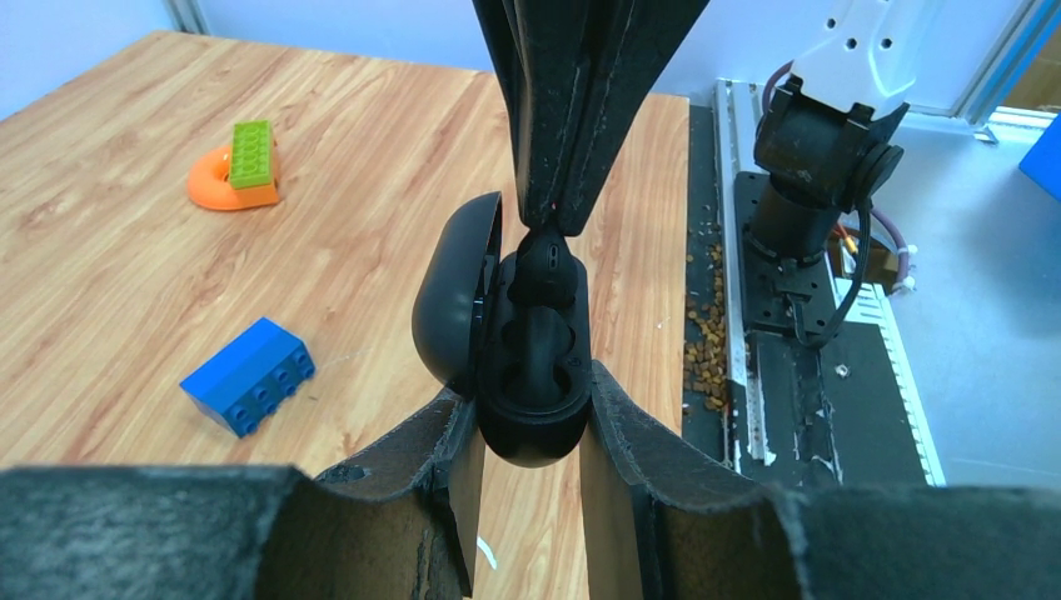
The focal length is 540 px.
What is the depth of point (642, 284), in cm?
43.7
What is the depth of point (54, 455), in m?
0.322
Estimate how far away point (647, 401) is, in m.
0.365
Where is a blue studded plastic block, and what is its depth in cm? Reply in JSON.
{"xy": [249, 375], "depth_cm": 32.8}
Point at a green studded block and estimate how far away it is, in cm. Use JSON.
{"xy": [252, 154], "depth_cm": 48.1}
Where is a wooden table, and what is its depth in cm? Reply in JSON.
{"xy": [113, 263], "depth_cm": 42.9}
